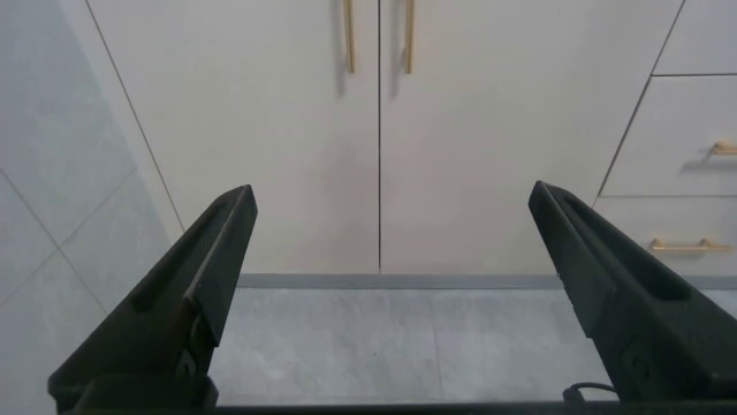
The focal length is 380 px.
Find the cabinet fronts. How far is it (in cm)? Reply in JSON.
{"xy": [462, 137], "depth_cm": 62.8}
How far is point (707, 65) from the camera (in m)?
0.55
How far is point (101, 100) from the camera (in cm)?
58.5
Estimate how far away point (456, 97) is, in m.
0.58
